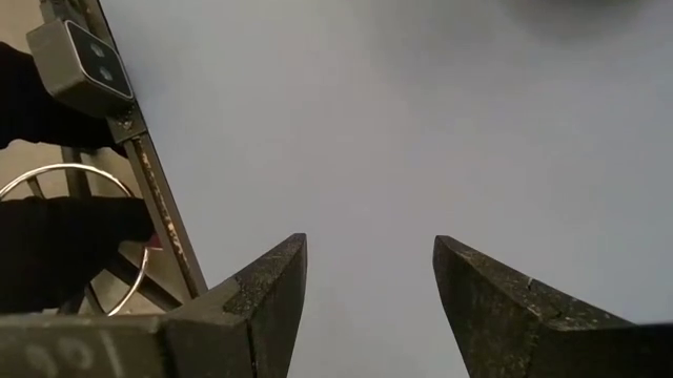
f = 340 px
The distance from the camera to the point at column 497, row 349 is 72 millimetres.
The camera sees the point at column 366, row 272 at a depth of 214 millimetres.
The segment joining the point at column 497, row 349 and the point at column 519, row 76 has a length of 215 millimetres.
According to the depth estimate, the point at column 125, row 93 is 228 millimetres from the camera.
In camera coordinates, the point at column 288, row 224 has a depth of 221 millimetres.
